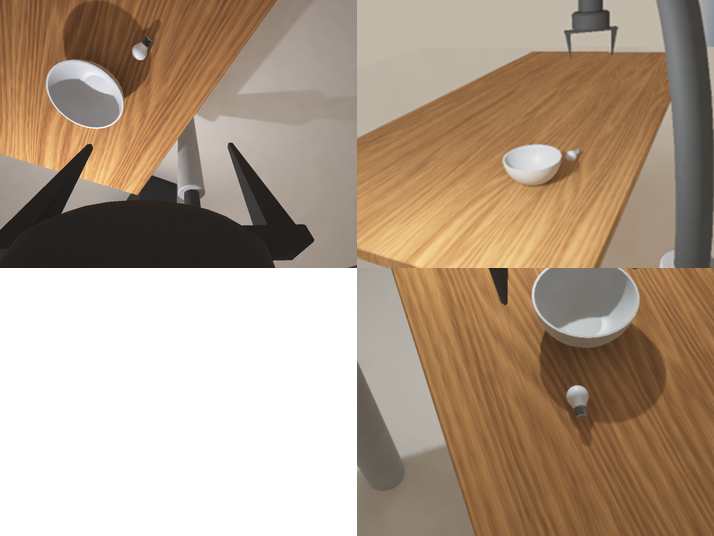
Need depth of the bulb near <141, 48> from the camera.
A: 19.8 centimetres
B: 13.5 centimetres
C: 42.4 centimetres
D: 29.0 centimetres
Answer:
D
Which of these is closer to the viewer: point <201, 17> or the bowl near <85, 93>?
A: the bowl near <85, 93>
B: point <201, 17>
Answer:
B
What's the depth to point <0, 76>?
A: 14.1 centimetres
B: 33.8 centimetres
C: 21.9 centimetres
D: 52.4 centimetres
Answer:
B
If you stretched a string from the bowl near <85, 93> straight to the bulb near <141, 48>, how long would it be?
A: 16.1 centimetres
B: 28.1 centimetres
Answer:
A
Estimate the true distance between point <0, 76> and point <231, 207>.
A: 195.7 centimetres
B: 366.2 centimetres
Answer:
A
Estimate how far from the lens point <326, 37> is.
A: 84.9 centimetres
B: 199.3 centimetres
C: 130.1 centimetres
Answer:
A
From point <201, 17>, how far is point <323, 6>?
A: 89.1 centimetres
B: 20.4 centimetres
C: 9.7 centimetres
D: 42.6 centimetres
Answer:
A
